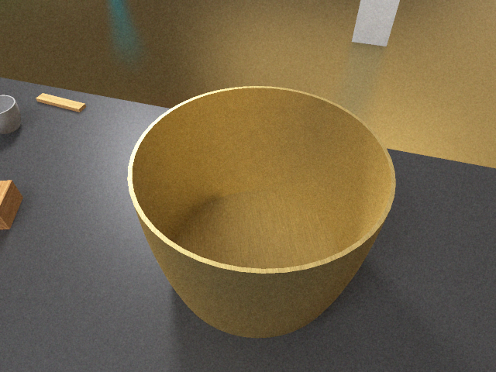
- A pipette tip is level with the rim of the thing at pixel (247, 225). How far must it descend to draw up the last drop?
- ~126 millimeters
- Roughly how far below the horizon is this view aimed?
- ~47 deg
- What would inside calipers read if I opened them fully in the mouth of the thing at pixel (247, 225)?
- ~188 millimeters
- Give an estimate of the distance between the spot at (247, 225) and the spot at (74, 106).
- ~321 millimeters
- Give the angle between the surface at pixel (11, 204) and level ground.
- ~90 deg
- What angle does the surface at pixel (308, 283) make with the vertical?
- ~1 deg
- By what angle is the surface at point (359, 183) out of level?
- ~86 deg
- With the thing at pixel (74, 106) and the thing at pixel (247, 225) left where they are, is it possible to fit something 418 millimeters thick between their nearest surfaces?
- No
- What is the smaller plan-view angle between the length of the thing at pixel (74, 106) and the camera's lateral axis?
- ~20 deg
